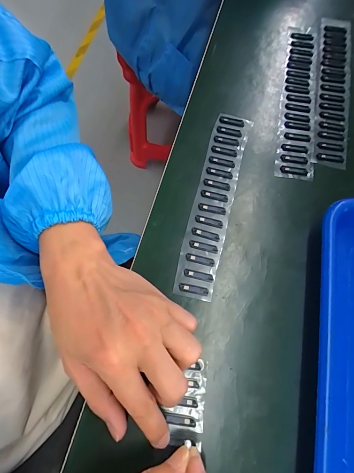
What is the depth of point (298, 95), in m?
0.329
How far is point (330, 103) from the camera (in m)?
0.330
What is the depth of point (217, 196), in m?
0.284
